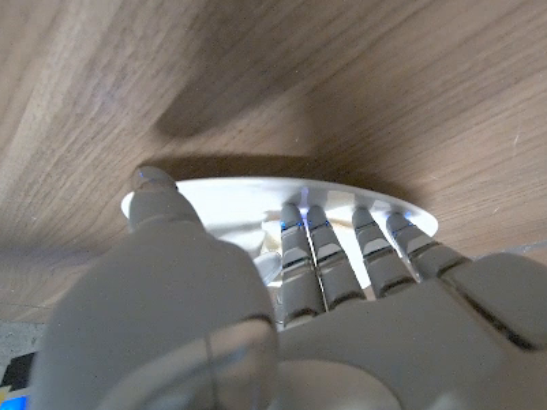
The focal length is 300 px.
sensor-to-plate at <232, 196> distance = 0.177m
the spot at pixel <459, 170> depth from viewpoint = 0.176m
spatial distance the spot at pixel <232, 109> to the plate at <232, 196> = 0.046m
